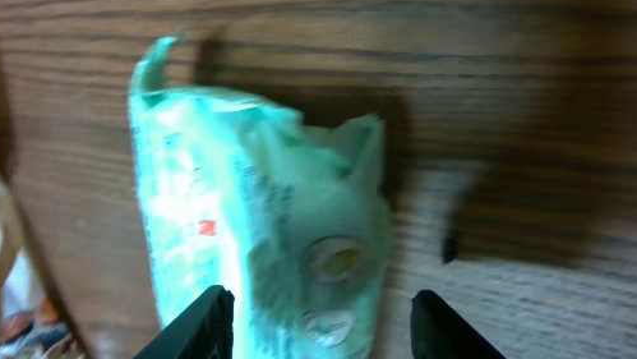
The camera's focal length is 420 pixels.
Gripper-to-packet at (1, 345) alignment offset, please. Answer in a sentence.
Correction is 15.1 centimeters left and 8.4 centimeters down.
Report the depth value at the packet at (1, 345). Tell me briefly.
Approximately 18.7 centimeters.
